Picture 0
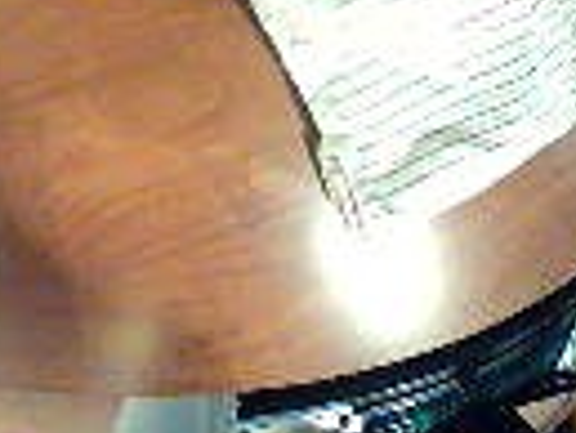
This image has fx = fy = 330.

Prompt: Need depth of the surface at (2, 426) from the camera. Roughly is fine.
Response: Approximately 1.59 meters.

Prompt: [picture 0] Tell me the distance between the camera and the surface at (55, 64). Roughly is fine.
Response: Approximately 0.11 meters.

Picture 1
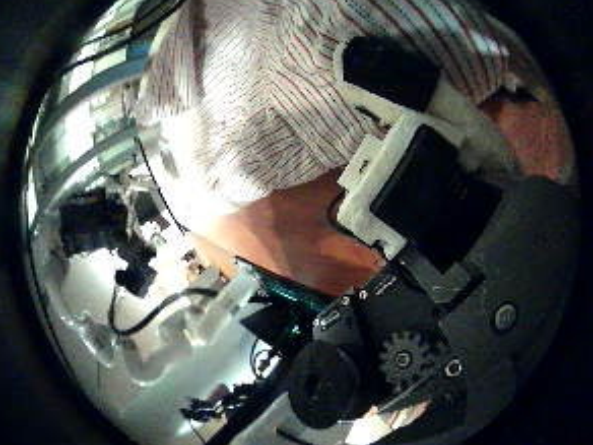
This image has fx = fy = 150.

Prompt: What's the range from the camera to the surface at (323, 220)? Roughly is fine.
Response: Approximately 0.15 meters.

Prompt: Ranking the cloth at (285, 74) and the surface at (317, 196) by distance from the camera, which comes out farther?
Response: The surface at (317, 196).

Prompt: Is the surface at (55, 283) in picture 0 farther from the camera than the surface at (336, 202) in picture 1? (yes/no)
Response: Yes.

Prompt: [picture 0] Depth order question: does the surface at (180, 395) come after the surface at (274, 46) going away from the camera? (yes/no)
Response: Yes.

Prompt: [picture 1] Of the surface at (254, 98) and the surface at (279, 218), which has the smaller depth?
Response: The surface at (254, 98).

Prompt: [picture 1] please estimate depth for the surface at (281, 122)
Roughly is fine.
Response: Approximately 0.11 meters.

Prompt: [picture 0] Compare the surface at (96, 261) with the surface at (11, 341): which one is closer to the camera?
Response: The surface at (96, 261).

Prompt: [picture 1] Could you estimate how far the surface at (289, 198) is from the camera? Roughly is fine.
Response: Approximately 0.16 meters.

